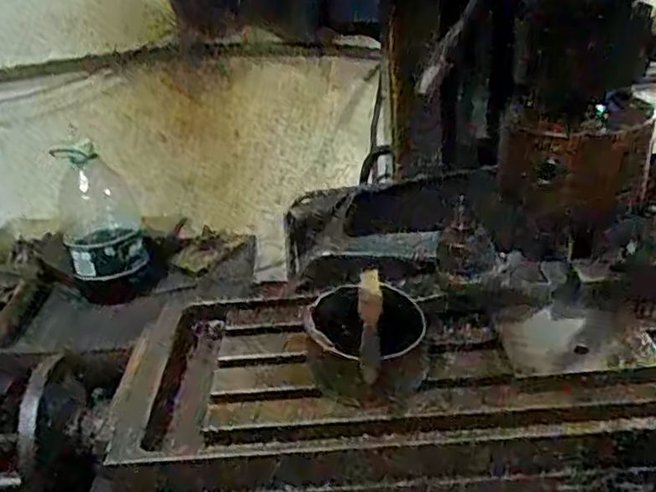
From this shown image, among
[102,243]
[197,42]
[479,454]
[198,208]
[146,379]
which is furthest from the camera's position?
[198,208]

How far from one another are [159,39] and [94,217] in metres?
0.477

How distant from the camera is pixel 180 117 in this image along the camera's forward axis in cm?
177.3

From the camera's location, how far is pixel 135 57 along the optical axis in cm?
169.9

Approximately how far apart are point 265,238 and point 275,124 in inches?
13.91

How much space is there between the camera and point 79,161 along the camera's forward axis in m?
1.454

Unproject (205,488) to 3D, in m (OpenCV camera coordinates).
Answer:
(-0.102, 0.202, 0.557)

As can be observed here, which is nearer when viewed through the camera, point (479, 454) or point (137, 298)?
point (479, 454)

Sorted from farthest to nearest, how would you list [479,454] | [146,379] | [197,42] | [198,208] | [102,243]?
[198,208]
[197,42]
[102,243]
[146,379]
[479,454]

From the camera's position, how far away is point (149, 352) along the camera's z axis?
0.686 meters

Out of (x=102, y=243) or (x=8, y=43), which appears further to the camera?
(x=8, y=43)

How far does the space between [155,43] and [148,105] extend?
0.167 meters

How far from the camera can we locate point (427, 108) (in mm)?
839

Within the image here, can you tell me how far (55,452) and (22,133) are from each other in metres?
1.391

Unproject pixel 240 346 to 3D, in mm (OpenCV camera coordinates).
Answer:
(-88, 101, 673)

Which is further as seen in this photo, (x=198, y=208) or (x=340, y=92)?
(x=198, y=208)

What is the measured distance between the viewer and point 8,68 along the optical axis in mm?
1719

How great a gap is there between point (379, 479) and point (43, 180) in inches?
63.01

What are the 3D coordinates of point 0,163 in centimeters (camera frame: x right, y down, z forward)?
(-90.7, -22.9, 185.0)

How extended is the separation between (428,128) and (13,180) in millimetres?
1415

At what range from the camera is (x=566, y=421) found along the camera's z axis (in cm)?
54.9

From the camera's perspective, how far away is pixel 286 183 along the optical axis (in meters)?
1.871

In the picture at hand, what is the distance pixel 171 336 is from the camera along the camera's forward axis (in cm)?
70.3
